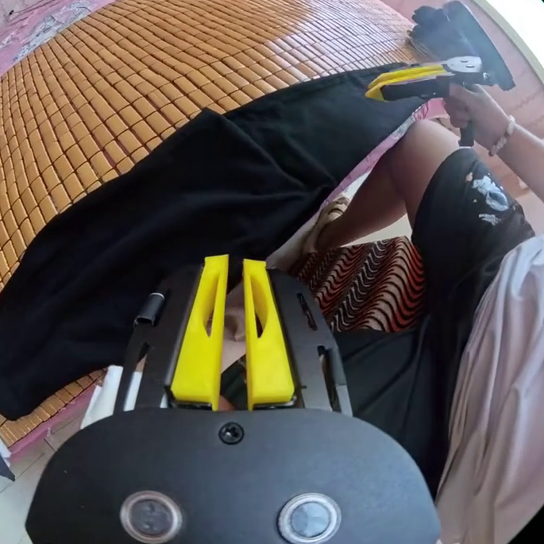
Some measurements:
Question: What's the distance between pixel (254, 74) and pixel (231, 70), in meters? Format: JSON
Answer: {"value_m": 0.037}

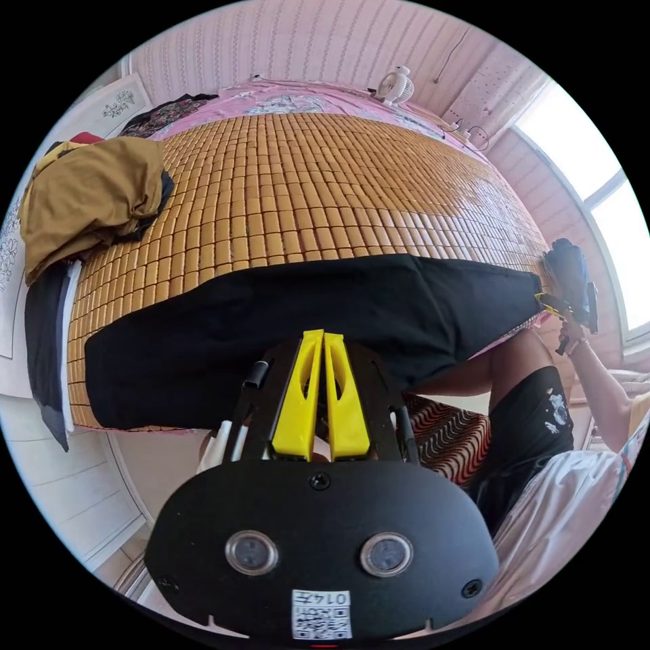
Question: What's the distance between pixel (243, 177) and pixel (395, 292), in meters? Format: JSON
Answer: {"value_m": 0.330}

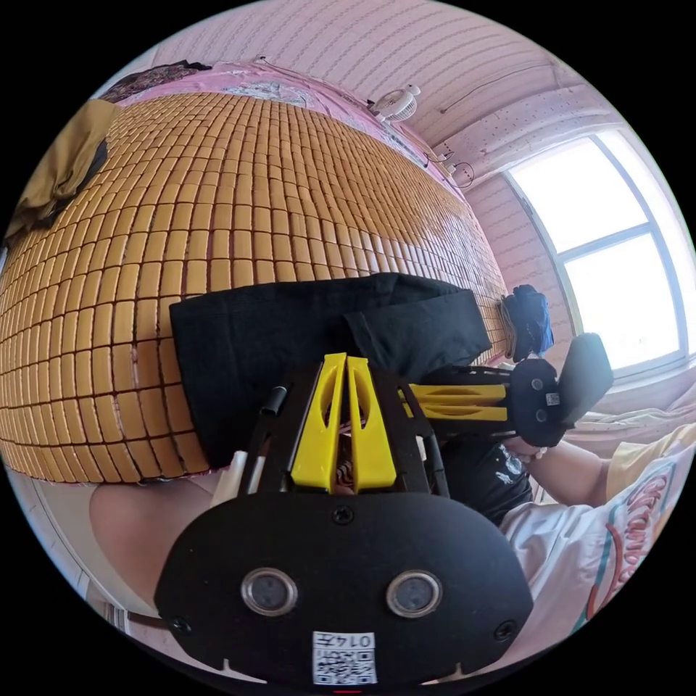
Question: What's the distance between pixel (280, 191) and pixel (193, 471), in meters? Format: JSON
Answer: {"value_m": 0.341}

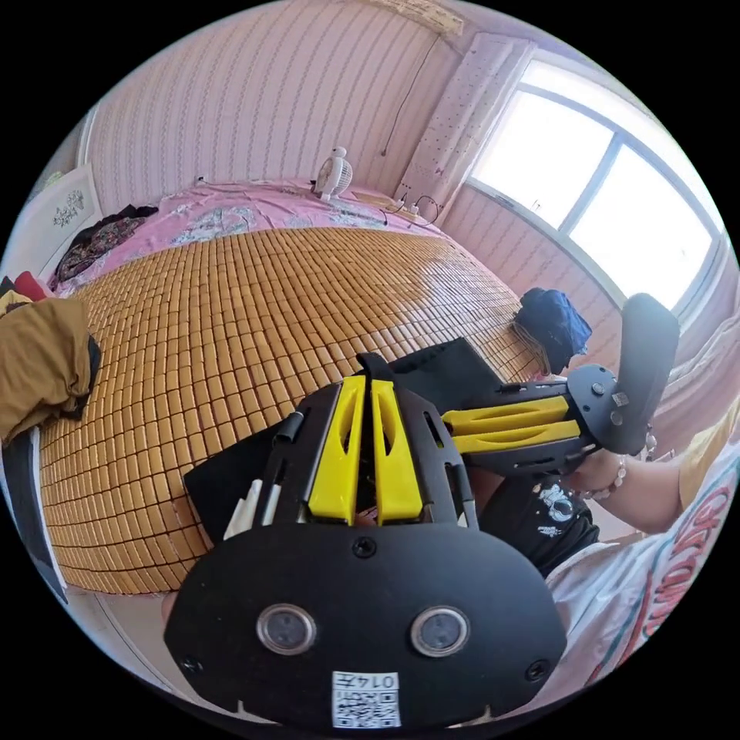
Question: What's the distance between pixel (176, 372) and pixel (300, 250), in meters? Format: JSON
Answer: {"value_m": 0.468}

